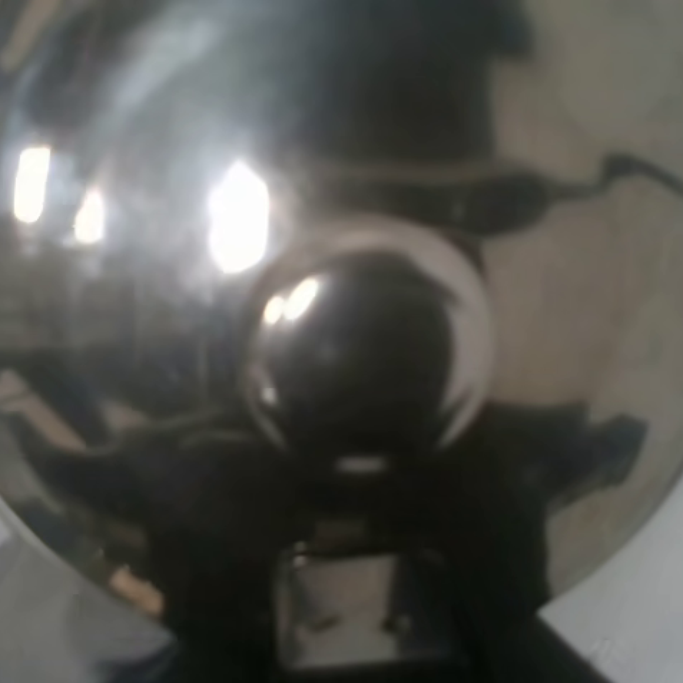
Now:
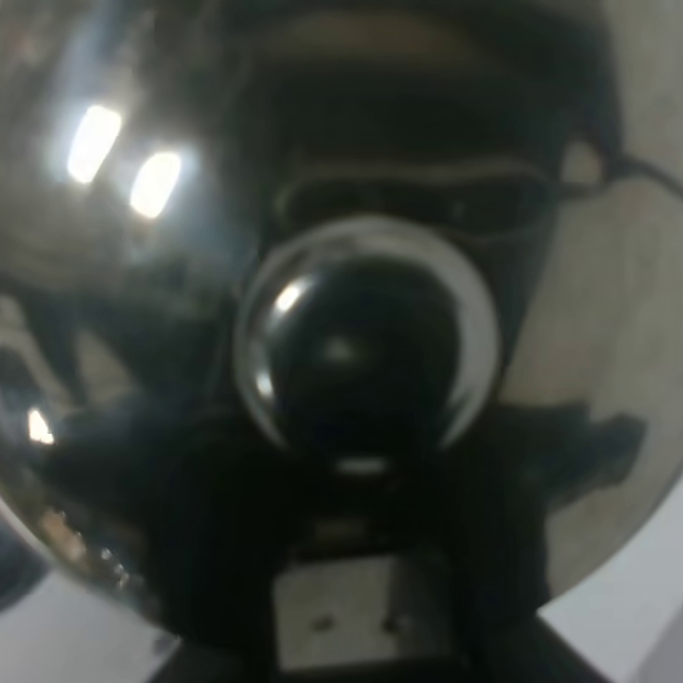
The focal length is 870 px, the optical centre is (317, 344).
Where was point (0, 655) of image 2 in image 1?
out of view
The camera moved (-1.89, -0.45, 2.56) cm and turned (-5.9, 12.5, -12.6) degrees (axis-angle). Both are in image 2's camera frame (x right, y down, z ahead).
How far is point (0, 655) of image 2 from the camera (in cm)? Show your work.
In image 1: out of view, so can't triangulate
Estimated depth: about 25.9 cm
